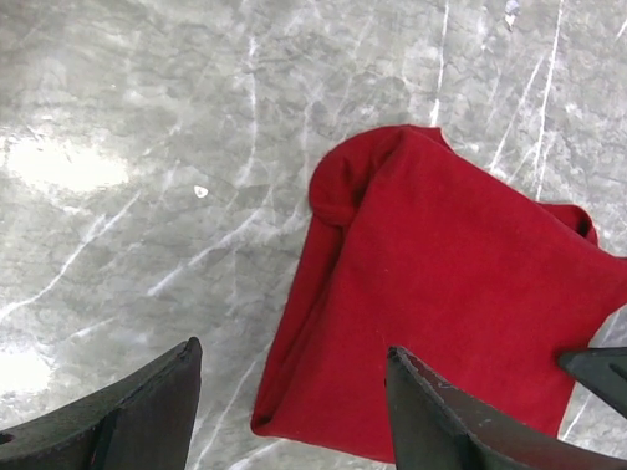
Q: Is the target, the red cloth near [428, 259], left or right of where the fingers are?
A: right
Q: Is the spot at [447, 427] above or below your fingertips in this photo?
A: below
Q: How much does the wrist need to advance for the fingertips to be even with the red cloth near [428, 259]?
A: about 13.2 cm
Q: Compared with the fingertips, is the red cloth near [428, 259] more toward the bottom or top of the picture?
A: top
